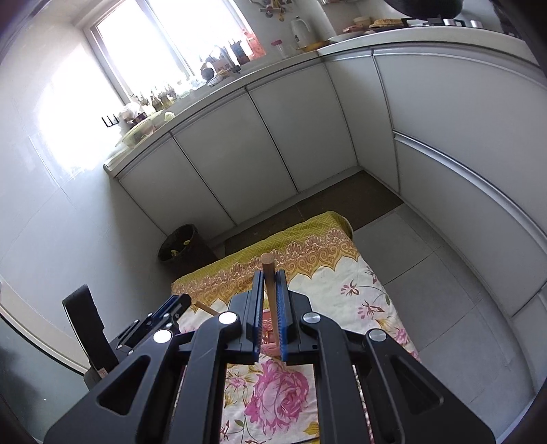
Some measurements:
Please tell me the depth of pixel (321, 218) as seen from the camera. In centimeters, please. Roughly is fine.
63 cm
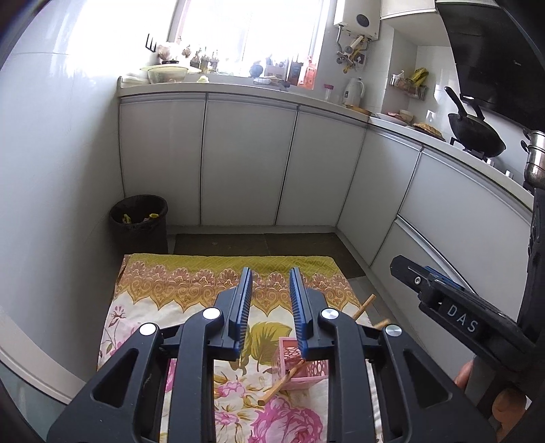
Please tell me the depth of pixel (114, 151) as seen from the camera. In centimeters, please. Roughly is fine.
67 cm
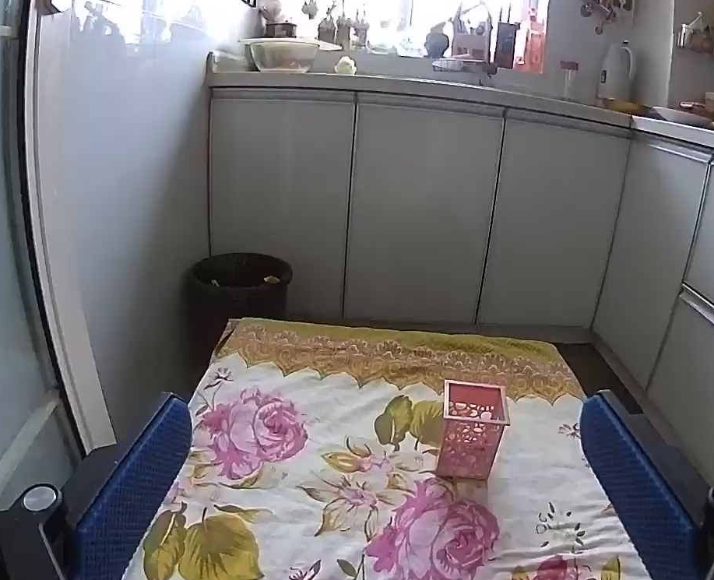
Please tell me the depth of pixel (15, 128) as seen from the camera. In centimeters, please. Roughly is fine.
34 cm
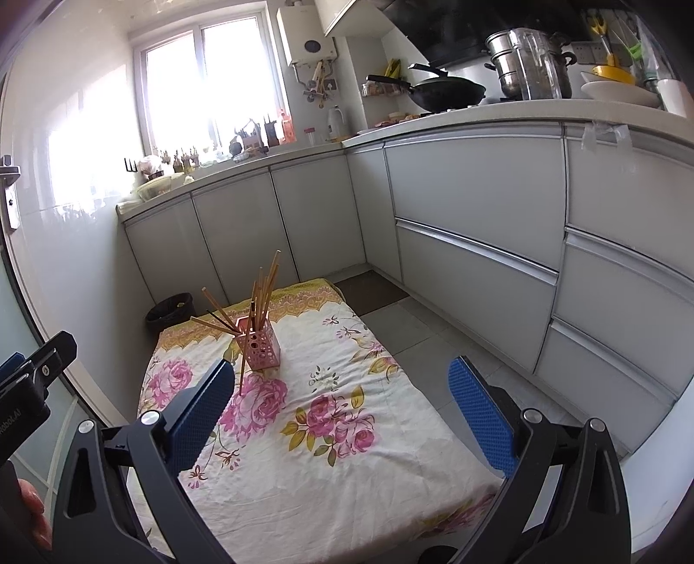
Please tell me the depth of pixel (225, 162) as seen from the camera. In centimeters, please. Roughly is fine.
153 cm
